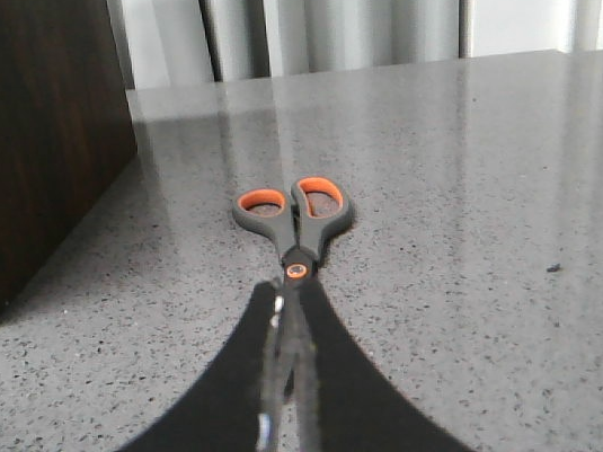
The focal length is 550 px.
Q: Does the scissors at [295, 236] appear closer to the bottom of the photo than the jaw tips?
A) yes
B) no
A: B
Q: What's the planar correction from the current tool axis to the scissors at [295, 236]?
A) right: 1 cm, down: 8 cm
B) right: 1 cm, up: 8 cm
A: A
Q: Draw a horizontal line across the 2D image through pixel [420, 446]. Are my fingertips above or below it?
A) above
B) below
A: A
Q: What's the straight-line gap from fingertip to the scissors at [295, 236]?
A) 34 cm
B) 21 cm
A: B
